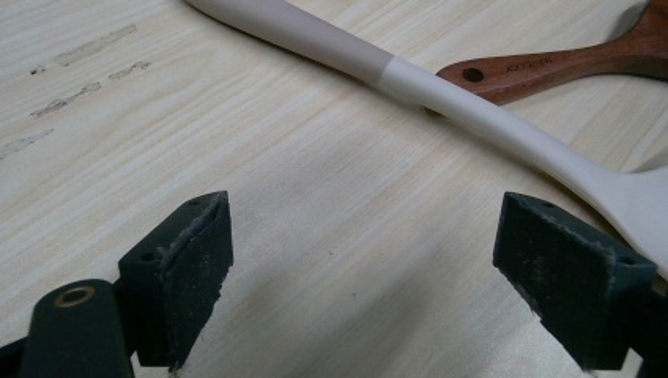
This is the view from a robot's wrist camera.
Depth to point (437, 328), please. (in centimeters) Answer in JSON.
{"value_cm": 11.7}
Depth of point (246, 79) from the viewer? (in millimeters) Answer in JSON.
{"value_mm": 159}
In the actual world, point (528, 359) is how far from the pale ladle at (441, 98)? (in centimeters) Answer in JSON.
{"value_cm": 10.0}
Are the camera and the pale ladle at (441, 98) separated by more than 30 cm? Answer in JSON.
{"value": false}
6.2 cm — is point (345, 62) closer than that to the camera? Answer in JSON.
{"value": false}
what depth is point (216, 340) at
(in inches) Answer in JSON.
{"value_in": 4.4}
